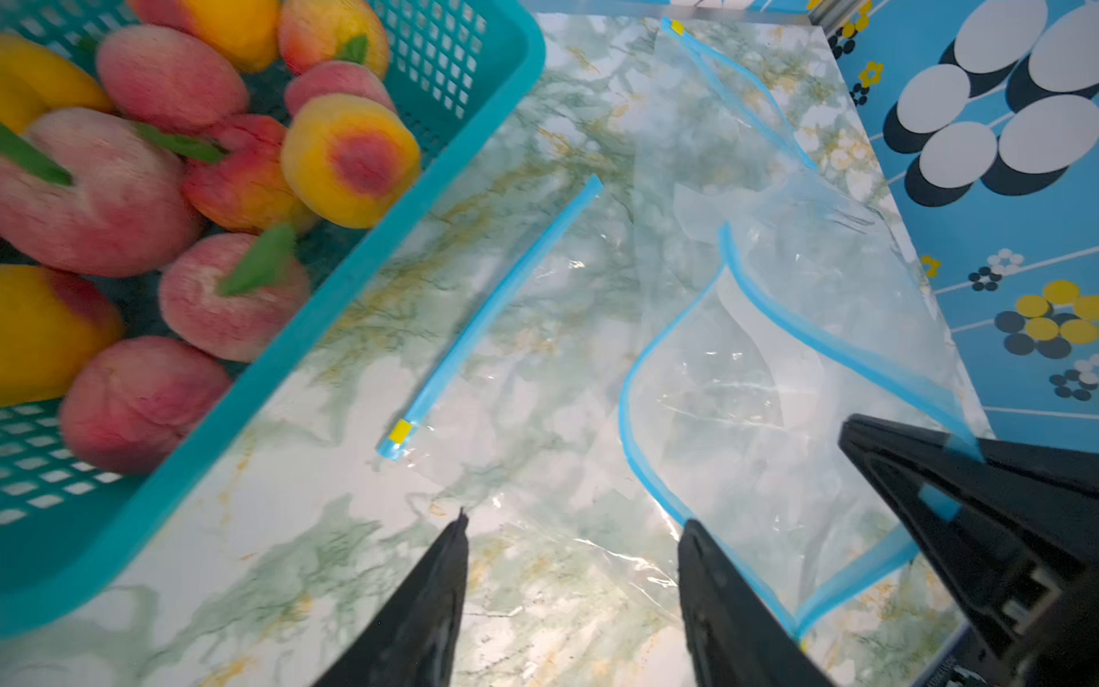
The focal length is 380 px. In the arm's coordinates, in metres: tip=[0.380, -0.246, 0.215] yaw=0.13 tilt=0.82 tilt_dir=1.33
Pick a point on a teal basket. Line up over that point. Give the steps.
Teal basket: at (376, 258)
Going straight down, the gripper lands at: (466, 475)
Offset right in the image: about -0.063 m
Offset up in the image: about 0.103 m
Image right, in the arm's axes = (cos(yaw), sin(yaw)) = (cos(0.13), sin(0.13)) = (0.992, 0.130)
Image up, in the arm's axes = (-sin(yaw), cos(yaw)) = (-0.130, 0.992)
Move = offset right * image right + offset up * image up = -0.063 * (0.992, 0.130) + 0.103 * (-0.130, 0.992) = (-0.076, 0.094) m
Target = tip + move = (0.380, -0.246) + (-0.076, 0.094) = (0.304, -0.152) m
Length of the move = sqrt((-0.076)^2 + 0.094^2) = 0.121 m
Lined up before the move (within 0.02 m)? 0.121 >= 0.02, so no
